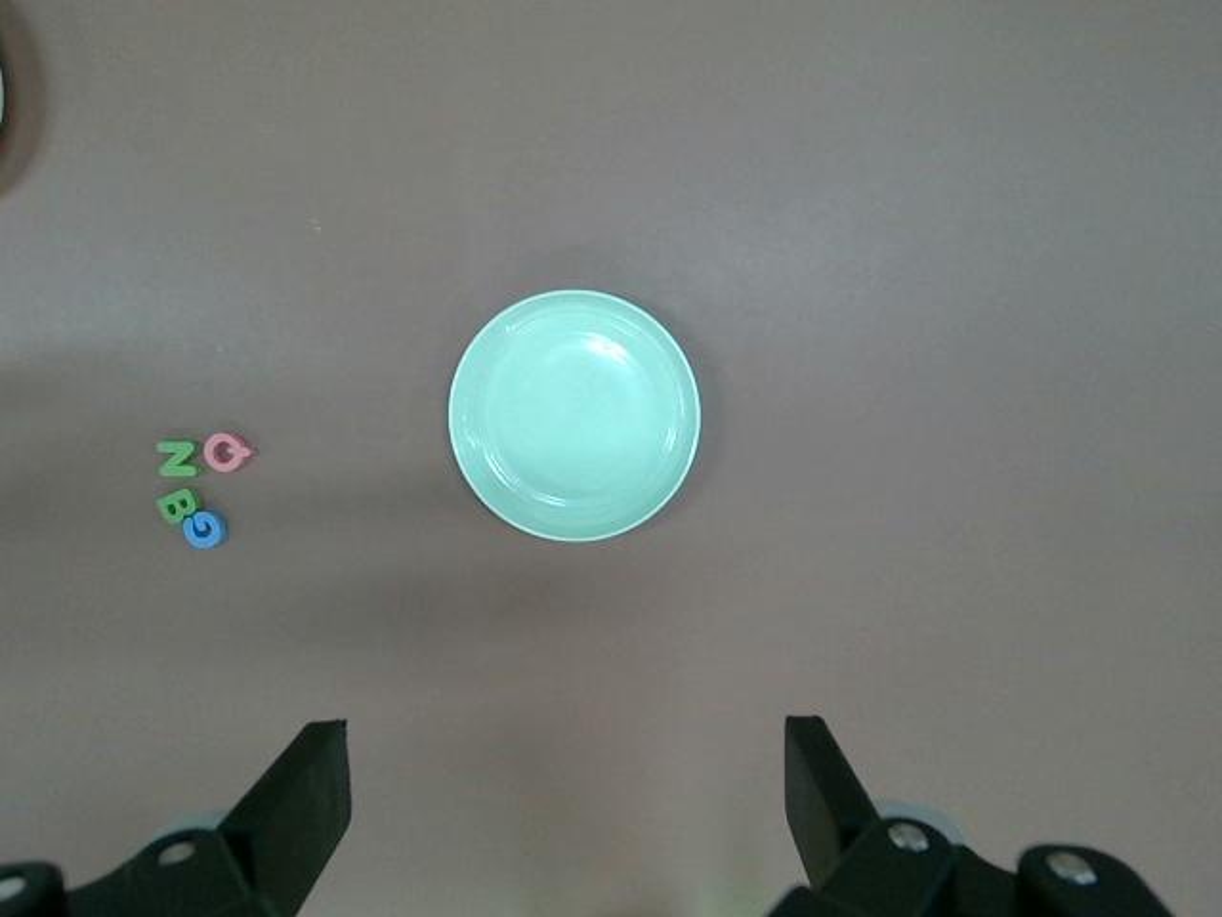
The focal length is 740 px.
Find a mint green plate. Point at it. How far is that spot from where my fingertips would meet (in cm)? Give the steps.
Where the fingertips would meet: pixel (566, 730), depth ≈ 16.4 cm
Mint green plate: pixel (575, 400), depth ≈ 60.2 cm
Ahead = object depth - fingertip depth = 60.2 - 16.4 = 43.8 cm
Right of the fingertips ≈ -2.1 cm
Down from the fingertips ≈ -11.0 cm
Distance = √(ahead² + right² + down²) = √(43.8² + (-2.1)² + (-11.0)²) = 45.2 cm
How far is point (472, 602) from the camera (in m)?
0.63
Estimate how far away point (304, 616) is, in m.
0.64
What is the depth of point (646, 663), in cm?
63.3
